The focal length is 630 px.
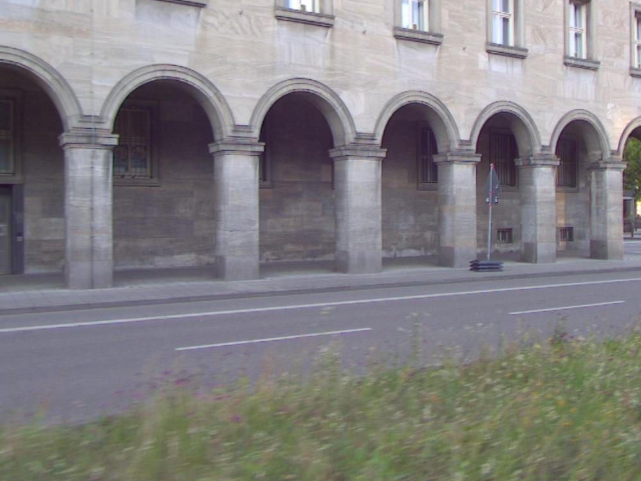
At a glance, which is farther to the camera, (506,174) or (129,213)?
(506,174)

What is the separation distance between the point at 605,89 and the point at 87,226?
18.6m

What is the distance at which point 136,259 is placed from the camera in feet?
58.2

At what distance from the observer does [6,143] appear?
16.1 metres

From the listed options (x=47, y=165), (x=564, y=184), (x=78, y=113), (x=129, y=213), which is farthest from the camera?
(x=564, y=184)

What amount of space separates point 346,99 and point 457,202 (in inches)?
192

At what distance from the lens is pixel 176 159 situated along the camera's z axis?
18.2 meters

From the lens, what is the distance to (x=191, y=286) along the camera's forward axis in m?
13.6

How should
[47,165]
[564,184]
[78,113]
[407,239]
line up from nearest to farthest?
1. [78,113]
2. [47,165]
3. [407,239]
4. [564,184]

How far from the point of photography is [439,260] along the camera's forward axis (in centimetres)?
1954

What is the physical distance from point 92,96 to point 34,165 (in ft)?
12.3

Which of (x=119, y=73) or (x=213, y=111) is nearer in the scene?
(x=119, y=73)

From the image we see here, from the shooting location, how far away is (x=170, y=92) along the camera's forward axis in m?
18.0

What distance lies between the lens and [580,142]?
27.6 m

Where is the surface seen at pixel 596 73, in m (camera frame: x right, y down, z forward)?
(9.76, -5.68, 22.63)

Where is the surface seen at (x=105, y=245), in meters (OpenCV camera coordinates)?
(-4.80, 0.09, 13.92)

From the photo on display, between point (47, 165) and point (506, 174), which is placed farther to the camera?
point (506, 174)

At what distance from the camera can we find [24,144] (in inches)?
631

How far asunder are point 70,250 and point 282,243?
7.86 meters

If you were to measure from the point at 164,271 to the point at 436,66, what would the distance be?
978cm

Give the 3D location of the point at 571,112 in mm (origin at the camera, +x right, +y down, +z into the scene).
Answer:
(8623, -4245, 21999)

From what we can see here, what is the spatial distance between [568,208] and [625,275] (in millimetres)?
11493

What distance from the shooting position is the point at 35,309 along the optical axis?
36.4 feet
